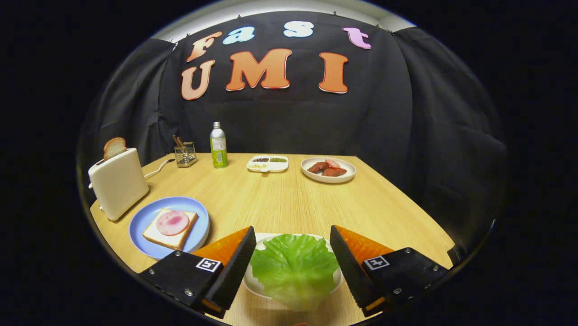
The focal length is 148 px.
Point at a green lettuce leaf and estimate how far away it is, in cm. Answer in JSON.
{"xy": [293, 268], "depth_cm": 15.5}
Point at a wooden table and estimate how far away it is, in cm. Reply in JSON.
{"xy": [280, 199], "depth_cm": 36.7}
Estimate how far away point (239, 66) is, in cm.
60.0
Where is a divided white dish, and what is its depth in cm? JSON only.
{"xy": [267, 163], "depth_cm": 57.3}
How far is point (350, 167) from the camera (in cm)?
52.8
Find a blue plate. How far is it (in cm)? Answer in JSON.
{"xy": [199, 226], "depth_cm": 22.7}
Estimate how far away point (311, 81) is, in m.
0.638
